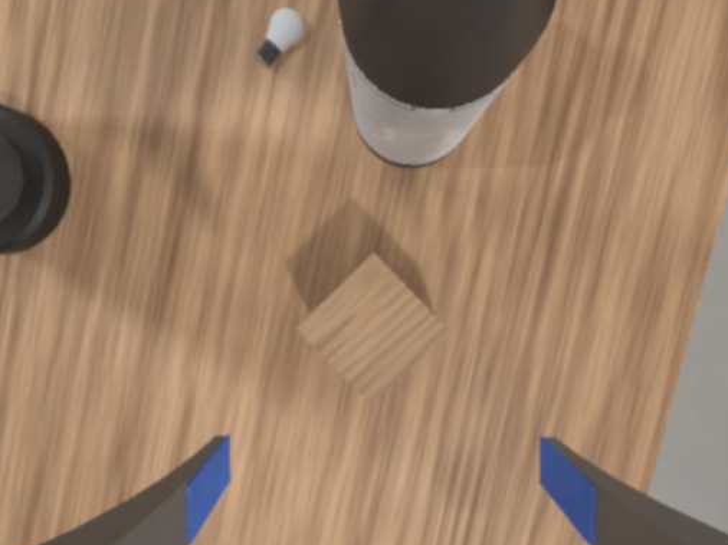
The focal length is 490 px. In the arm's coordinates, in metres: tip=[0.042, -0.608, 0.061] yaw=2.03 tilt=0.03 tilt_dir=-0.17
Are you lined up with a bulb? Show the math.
Bulb: pixel (279, 36)
Where the gripper would land: (380, 384)
Offset right in the picture ≈ -0.055 m
Offset up in the picture ≈ 0.188 m
Picture right, in the arm's axes = (cos(yaw), sin(yaw)) = (cos(2.03), sin(2.03)) = (-0.443, 0.896)
Picture up, in the arm's axes = (-sin(yaw), cos(yaw)) = (-0.896, -0.443)
Move = offset right · picture right + offset up · picture up = -0.055 · (-0.443, 0.896) + 0.188 · (-0.896, -0.443) = (-0.144, -0.133) m
New position = tip + move = (0.042, -0.608) + (-0.144, -0.133) = (-0.102, -0.741) m
Length of the move = √((-0.144)² + (-0.133)²) = 0.196 m
Lined up (within 0.02 m)? 0.196 ≥ 0.02, so no
